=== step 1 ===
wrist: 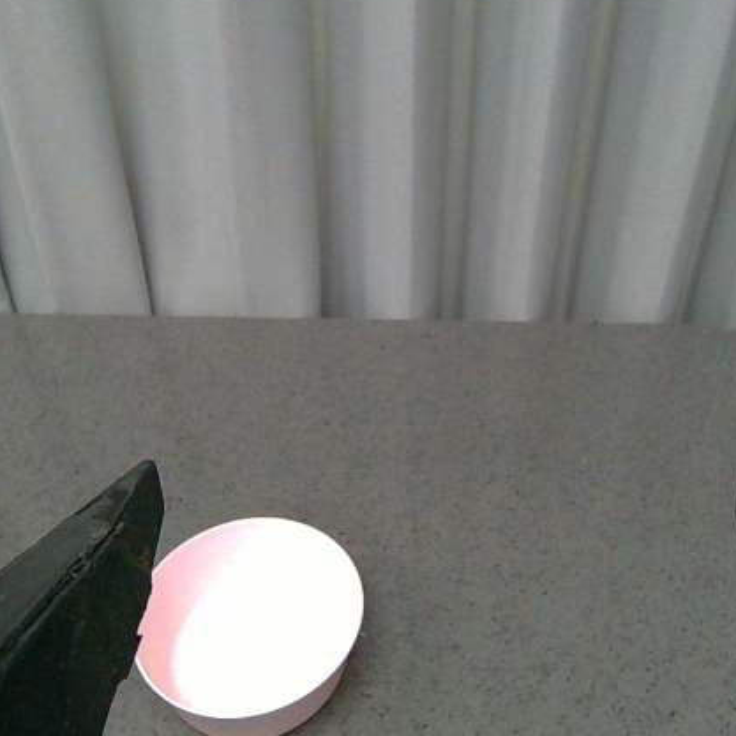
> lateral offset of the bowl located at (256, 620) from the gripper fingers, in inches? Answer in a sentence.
The side-to-side move that centers the gripper on the bowl located at (256, 620) is 3.2 inches left.
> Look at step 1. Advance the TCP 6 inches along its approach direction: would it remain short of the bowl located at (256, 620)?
yes
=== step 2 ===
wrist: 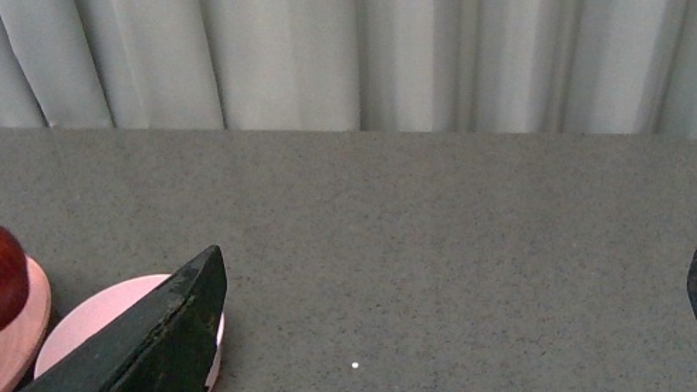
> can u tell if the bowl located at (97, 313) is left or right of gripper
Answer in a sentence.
For alignment with the bowl located at (97, 313), the direction of travel is left.
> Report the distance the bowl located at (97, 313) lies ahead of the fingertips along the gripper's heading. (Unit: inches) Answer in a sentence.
Ignoring sideways offset, the bowl located at (97, 313) is ahead of the fingertips along the gripper's axis by 8.6 inches.
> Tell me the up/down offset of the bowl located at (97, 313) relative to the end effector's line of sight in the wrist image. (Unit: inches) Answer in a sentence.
According to the wrist camera, the bowl located at (97, 313) sits relative to the claw's center line at 10.0 inches down.
